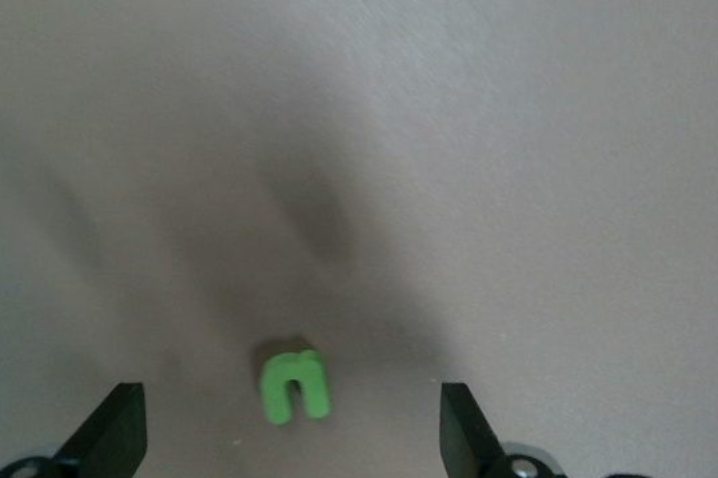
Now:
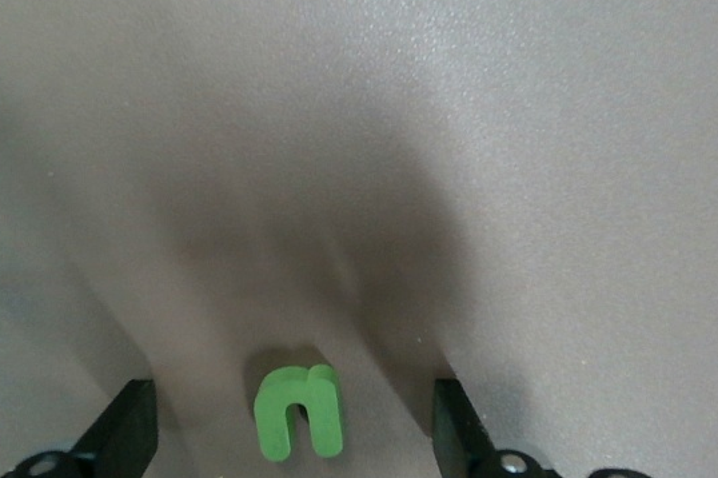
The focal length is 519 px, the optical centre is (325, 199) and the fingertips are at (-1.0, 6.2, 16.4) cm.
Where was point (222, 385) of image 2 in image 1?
[230, 368]
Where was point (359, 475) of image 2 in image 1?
[343, 431]
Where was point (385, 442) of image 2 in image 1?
[363, 405]
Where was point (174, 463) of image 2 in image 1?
[198, 432]
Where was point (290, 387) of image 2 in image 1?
[286, 368]
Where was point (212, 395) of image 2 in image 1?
[223, 377]
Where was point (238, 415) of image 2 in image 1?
[247, 392]
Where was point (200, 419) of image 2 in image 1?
[215, 396]
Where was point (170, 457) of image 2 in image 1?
[195, 427]
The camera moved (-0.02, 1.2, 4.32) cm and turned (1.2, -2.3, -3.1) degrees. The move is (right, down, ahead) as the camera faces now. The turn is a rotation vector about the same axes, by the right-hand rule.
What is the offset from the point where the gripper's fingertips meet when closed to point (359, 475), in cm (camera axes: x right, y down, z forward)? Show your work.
In image 1: (343, 431)
Lens distortion: small
Without the rotation = (343, 431) rotated by (-1.2, 2.3, 3.1) degrees = (351, 446)
Shift in y = 446 − 475 = -29 px
Pixels from centre = 446 − 199 = 247 px
Depth = (focal length × move down − pixels from centre × move ahead) / shift = (519 × 1.2 − 247 × 4.32) / (-29) = (622.8 − 1067.04) / (-29) = -444.24 / (-29) = 15.3 cm
Right of the camera = (x − centre x) × depth / focal length = (359 − 325) × 15.3 / 519 = 1.0 cm
Down from the camera = (y − centre y) × depth / focal length = (475 − 199) × 15.3 / 519 = 8.1 cm
Offset = (right, down, depth) − fingertips = (1.0, 8.1, 15.3) − (-1.0, 6.2, 16.4) = (2.0, 1.9, -1.1) cm
Would closing now pinch that exact spot? no
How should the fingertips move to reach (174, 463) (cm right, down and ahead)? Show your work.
In image 1: (198, 432)
Lens distortion: small
Without the rotation = (198, 432) rotated by (-1.2, 2.3, 3.1) degrees = (206, 436)
Shift in x = 206 − 174 = 32 px
Pixels from centre = 206 − 325 = -119 px
Depth = (focal length × move right − pixels from centre × move ahead) / shift = (519 × (-0.02) − (-119) × 4.32) / 32 = (-10.38 − (-514.08)) / 32 = 503.7 / 32 = 15.7 cm
Right of the camera = (x − centre x) × depth / focal length = (174 − 325) × 15.7 / 519 = -4.6 cm
Down from the camera = (y − centre y) × depth / focal length = (463 − 199) × 15.7 / 519 = 8.0 cm
Offset = (right, down, depth) − fingertips = (-4.6, 8.0, 15.7) − (-1.0, 6.2, 16.4) = (-3.6, 1.8, -0.7) cm
Would closing now pinch that exact spot? maybe
